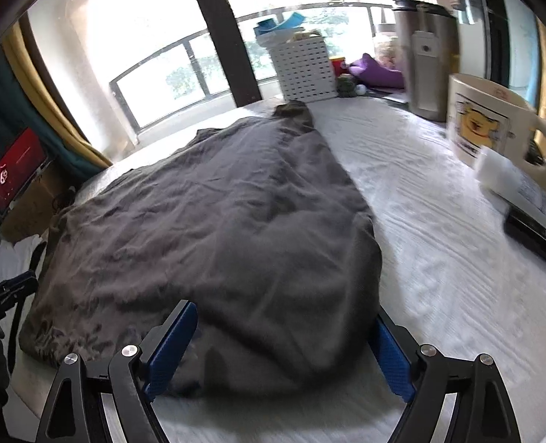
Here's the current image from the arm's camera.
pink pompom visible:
No
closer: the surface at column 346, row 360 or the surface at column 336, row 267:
The surface at column 346, row 360
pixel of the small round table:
Not in frame
